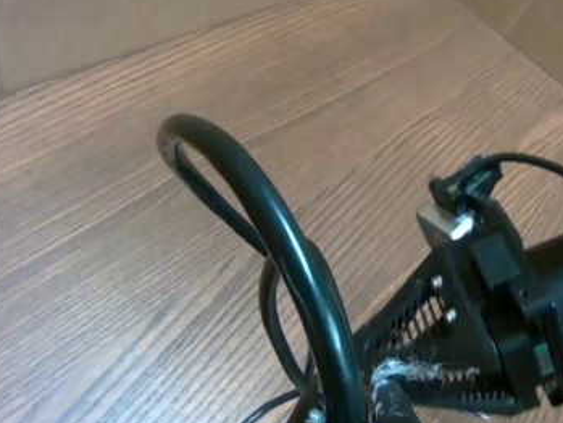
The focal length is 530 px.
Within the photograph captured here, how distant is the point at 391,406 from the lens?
0.253 ft

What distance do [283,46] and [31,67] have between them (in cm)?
29.5

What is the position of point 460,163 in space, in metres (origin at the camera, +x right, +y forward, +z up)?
(0.233, 0.656, 0.062)

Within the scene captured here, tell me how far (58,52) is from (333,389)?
53.1 cm

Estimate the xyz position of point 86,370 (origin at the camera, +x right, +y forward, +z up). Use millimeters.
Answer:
(-138, 401, -115)

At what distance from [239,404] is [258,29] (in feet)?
1.558

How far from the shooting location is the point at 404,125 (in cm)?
66.9

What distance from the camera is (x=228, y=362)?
1.411 ft

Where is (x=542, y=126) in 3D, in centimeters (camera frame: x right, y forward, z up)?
(40.6, 76.5, 13.3)

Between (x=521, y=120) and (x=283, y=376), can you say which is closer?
(x=283, y=376)

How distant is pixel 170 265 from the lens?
0.467m

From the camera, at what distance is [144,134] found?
1.775ft

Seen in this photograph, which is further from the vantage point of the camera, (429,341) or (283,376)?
(283,376)

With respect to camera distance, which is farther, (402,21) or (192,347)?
(402,21)

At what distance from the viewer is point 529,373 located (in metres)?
0.220

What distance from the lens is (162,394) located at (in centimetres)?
40.4

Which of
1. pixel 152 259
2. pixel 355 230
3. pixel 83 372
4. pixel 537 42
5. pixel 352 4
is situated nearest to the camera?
pixel 83 372

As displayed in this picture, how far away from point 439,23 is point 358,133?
353 millimetres

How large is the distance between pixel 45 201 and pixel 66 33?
0.163 metres

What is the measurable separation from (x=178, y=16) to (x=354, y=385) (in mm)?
600

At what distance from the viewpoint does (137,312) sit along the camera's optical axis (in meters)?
0.436

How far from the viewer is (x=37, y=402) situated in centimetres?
38.2

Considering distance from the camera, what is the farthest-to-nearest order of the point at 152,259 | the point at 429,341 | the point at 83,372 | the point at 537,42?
the point at 537,42 → the point at 152,259 → the point at 83,372 → the point at 429,341
